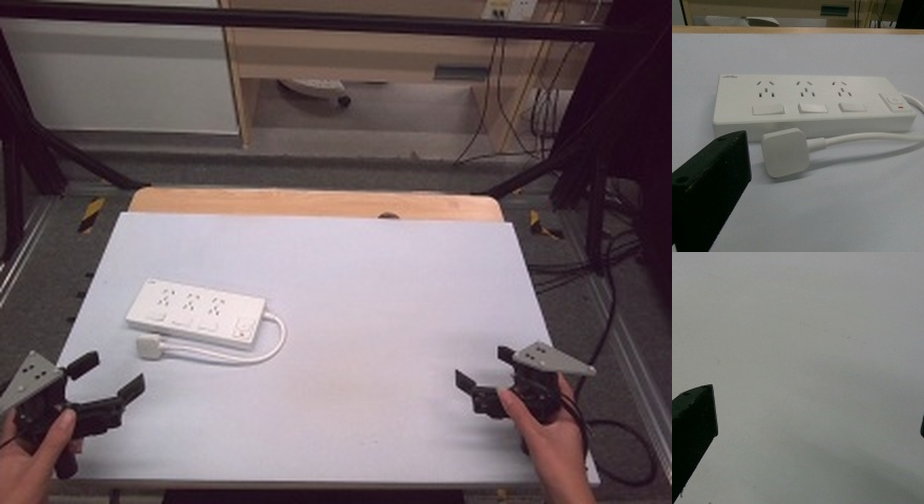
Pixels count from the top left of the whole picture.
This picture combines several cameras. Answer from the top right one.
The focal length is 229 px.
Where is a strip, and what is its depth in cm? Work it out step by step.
Pixel: (814, 102)
Opposite edges: (715, 108), (909, 108)
Size in the image = 909 − 715 = 194 px
Actual size ≈ 20.6 cm
Depth = focal length × actual size ÷ size in the image = 229 × 20.6 ÷ 194 = 24.3 cm
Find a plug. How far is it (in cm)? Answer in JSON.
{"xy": [784, 152], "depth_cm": 18.3}
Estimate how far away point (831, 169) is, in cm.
21.0
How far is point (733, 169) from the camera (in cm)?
8.4
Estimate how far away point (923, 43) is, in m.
0.54
